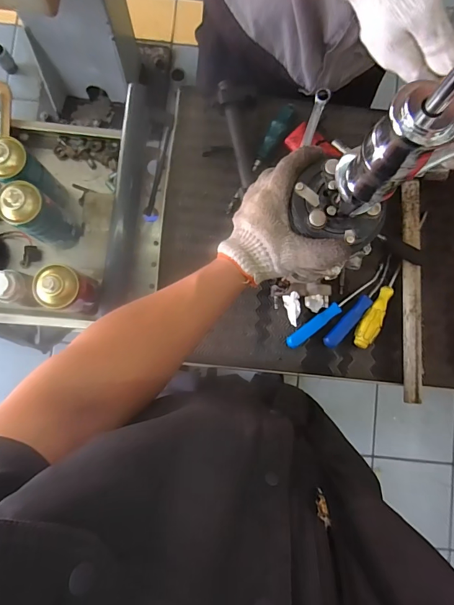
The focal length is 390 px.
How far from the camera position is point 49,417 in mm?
283

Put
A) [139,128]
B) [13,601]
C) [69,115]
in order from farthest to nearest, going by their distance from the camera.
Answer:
1. [69,115]
2. [139,128]
3. [13,601]

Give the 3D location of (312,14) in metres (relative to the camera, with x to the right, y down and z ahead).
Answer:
(0.114, -0.385, 0.524)

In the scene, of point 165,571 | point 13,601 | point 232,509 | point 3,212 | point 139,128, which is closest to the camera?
point 13,601

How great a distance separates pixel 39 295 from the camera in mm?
529

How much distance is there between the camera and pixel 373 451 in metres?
1.469

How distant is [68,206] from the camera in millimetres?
704

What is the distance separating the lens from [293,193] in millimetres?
431

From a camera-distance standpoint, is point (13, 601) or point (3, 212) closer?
point (13, 601)

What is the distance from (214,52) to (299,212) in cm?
44.4

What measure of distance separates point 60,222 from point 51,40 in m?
0.921

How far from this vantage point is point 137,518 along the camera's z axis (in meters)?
0.198

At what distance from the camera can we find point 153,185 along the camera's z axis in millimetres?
709

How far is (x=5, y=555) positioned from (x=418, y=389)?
57.0 centimetres

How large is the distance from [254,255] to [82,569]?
1.116ft

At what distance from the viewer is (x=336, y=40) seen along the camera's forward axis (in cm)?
55.6

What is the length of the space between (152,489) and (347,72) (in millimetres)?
671

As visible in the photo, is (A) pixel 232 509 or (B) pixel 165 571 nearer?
(B) pixel 165 571

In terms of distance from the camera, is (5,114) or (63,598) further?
(5,114)

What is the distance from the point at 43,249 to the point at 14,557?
0.628 metres

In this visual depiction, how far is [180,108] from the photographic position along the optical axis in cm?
63.6

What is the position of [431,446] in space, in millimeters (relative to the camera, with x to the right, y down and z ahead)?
(773, 545, 1455)

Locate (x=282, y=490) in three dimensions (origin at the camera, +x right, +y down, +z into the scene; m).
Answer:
(0.041, 0.139, 0.284)
